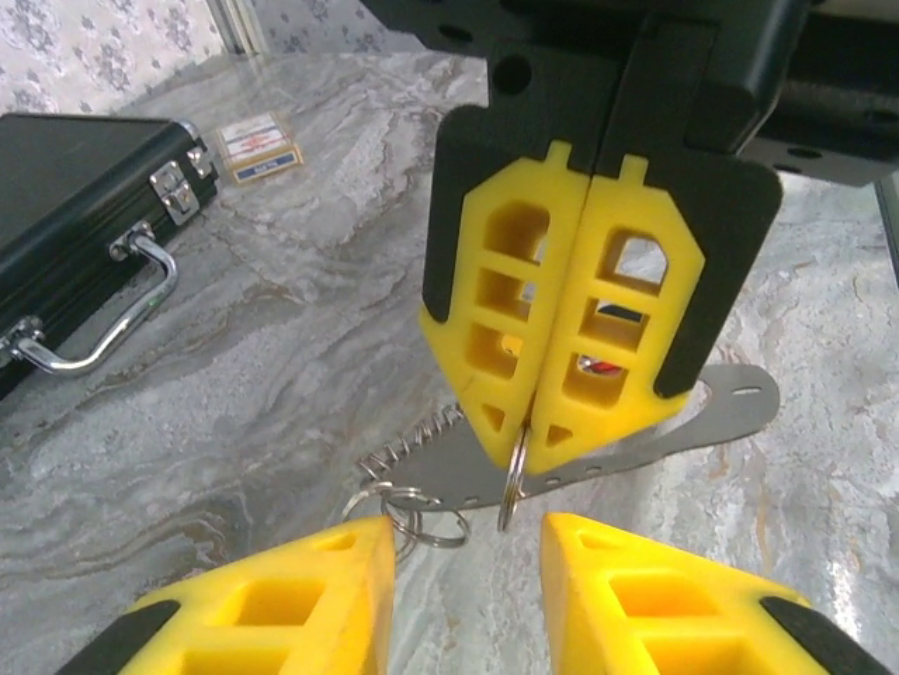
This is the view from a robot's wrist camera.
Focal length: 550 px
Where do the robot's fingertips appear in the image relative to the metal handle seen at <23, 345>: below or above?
Below
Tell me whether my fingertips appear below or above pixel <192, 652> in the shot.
Above
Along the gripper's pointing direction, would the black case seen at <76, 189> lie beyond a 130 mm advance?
Yes
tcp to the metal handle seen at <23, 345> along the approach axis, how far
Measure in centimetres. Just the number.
20.3
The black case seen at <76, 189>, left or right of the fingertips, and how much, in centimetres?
left: 24.8
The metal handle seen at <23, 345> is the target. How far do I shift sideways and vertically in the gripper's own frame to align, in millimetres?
left: 247 / down: 64
